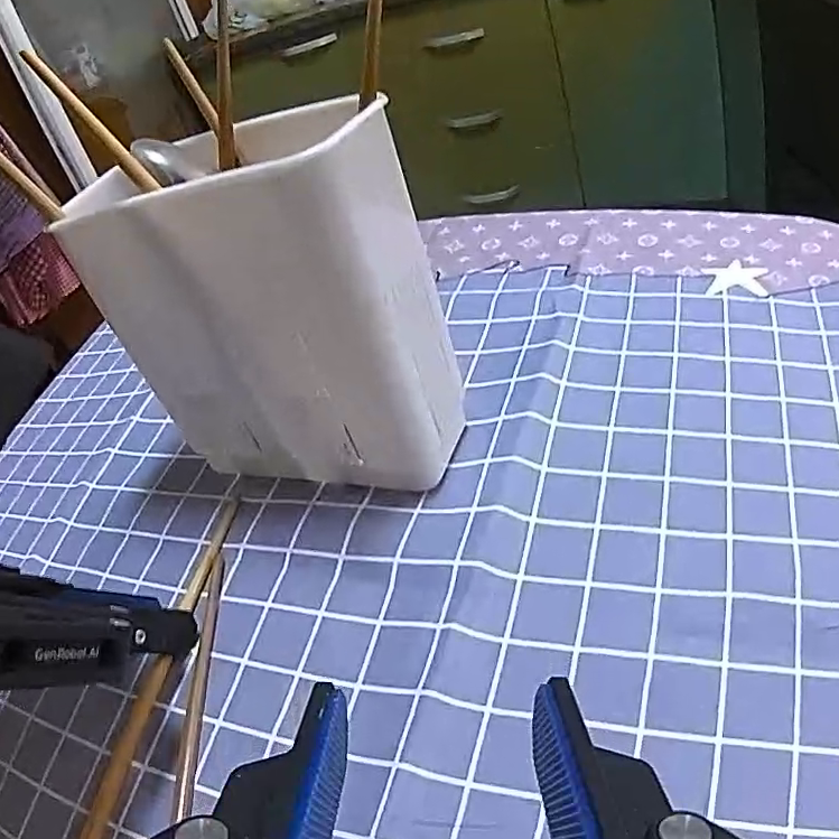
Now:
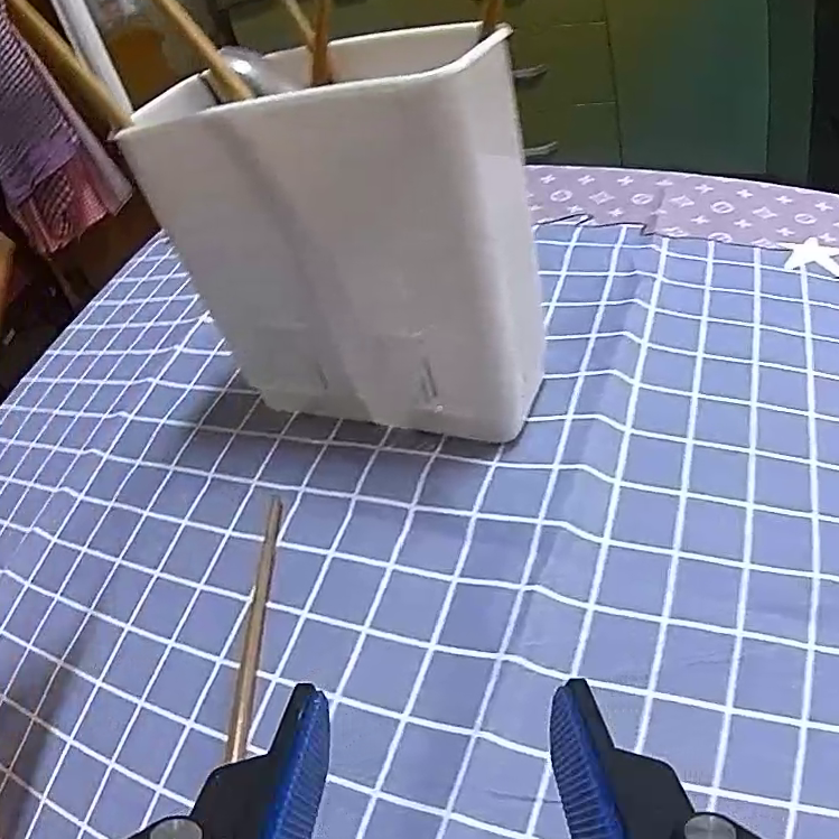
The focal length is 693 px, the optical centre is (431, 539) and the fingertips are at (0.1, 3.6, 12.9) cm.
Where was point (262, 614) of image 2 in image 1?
[207, 663]
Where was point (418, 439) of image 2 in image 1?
[348, 492]
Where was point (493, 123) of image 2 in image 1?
[382, 191]
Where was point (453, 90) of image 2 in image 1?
[329, 166]
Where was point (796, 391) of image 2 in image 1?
[715, 415]
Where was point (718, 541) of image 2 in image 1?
[631, 569]
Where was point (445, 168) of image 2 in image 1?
[330, 239]
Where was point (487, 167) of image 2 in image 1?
[375, 234]
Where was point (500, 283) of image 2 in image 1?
[396, 341]
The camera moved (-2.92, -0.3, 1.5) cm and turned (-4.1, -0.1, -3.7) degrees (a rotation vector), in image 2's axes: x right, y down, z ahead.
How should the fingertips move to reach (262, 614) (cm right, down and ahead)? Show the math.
Match in image 1: (207, 663)
Lens distortion: too large to triangulate
Estimated depth ≈ 25.8 cm
Right of the camera ≈ -6.4 cm
Down from the camera ≈ 2.9 cm
From the fingertips = (right, down, depth) - fingertips = (-6.4, 2.9, 25.8) - (0.1, 3.6, 12.9) = (-6.5, -0.7, 12.9) cm
Would closing now pinch that exact spot? no
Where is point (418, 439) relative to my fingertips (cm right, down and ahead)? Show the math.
Match in image 1: (348, 492)
Lens distortion: small
Without the rotation = (348, 492) rotated by (4.1, 0.1, 3.7) degrees = (353, 437)
Disparity in x = 353 - 418 = -65 px
Pixels from centre = 353 - 431 = -78 px
Depth = (focal length · move right - pixels from centre · move ahead) / disparity = (693 · (-2.92) - (-78) · 1.5) / (-65) = (-2023.56 - (-117)) / (-65) = -1906.56 / (-65) = 29.3 cm
Right of the camera = (x - centre x) · depth / focal length = (418 - 431) · 29.3 / 693 = -0.5 cm
Down from the camera = (y - centre y) · depth / focal length = (439 - 539) · 29.3 / 693 = -4.2 cm
From the fingertips = (right, down, depth) - fingertips = (-0.5, -4.2, 29.3) - (0.1, 3.6, 12.9) = (-0.6, -7.8, 16.4) cm
Would closing now pinch that exact spot? no
